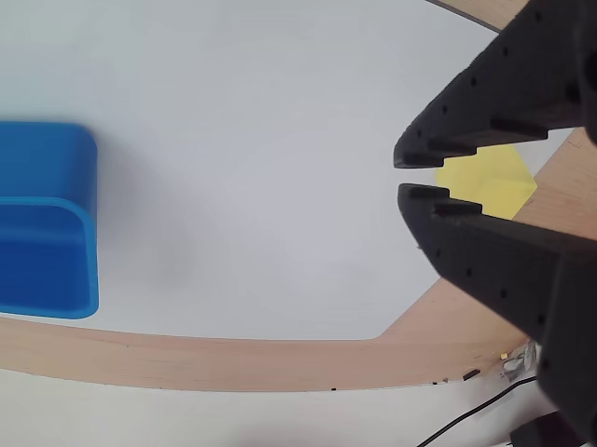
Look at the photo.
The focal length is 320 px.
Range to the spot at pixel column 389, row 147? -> I'd say 28.1 cm.
